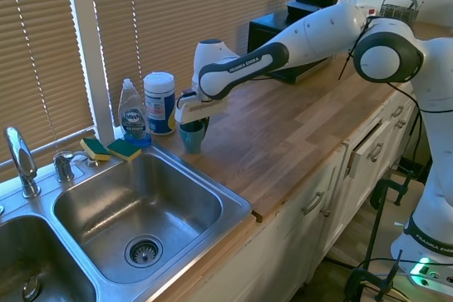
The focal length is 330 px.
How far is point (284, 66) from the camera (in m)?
0.800
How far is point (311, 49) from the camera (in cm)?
76.6
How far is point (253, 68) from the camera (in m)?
0.815
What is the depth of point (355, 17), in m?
0.704
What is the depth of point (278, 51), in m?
0.777
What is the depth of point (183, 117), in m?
1.026
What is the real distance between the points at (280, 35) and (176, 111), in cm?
39.3
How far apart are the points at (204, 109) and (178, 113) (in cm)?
9.5
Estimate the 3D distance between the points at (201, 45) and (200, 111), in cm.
21.2
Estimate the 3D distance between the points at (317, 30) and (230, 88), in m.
0.245
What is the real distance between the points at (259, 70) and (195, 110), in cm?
29.6
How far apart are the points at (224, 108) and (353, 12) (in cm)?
51.7
